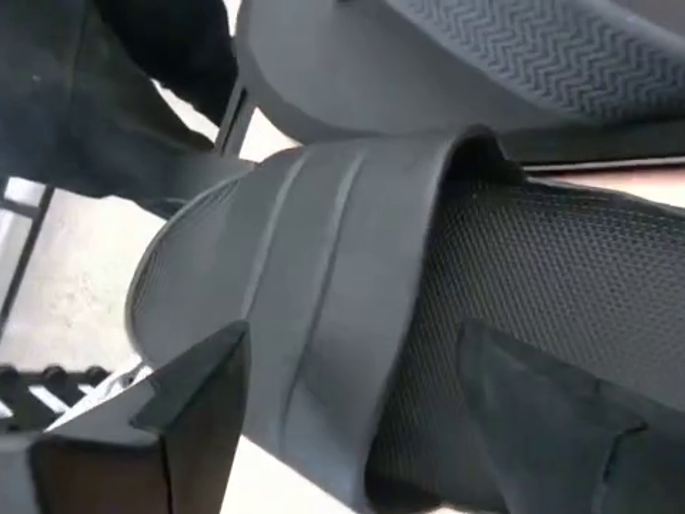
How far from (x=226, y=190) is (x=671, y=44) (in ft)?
0.433

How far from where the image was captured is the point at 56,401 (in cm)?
31.5

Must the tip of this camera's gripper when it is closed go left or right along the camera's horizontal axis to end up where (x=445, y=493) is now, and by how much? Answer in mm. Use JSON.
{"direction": "right", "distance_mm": 25}

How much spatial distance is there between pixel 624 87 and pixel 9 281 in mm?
1878

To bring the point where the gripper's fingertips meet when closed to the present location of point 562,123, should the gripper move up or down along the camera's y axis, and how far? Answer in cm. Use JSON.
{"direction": "up", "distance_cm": 6.1}

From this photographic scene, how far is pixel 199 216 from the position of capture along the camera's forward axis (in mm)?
168

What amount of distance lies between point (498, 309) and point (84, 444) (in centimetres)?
11.1

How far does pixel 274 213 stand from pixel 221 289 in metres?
0.031

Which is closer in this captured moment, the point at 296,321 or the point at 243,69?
the point at 296,321

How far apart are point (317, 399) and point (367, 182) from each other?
5.6 cm

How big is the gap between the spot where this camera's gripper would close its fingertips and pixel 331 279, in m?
0.017

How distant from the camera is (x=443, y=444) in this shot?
12.5 cm

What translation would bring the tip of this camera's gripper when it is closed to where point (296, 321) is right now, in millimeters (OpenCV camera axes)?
(-14, -2, 12)

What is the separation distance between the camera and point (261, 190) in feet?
0.482

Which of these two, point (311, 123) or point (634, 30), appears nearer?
point (634, 30)

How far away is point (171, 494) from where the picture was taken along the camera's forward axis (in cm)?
6.0

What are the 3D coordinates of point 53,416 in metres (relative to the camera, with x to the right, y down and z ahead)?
(-0.197, 0.109, 0.297)

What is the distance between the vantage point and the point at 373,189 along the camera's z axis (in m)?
0.119

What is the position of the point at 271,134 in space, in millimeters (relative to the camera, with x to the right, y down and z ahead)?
(-34, -57, 215)

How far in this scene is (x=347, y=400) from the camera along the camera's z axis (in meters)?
0.109

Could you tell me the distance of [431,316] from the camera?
0.132 m

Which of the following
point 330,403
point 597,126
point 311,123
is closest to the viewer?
point 330,403

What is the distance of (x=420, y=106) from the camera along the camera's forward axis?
0.567ft

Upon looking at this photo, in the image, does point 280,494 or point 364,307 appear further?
point 280,494

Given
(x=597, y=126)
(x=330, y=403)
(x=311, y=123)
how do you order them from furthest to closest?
(x=311, y=123), (x=597, y=126), (x=330, y=403)

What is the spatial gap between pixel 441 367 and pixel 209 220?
0.308 feet

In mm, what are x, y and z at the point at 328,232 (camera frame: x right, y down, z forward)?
(-4, -7, 123)
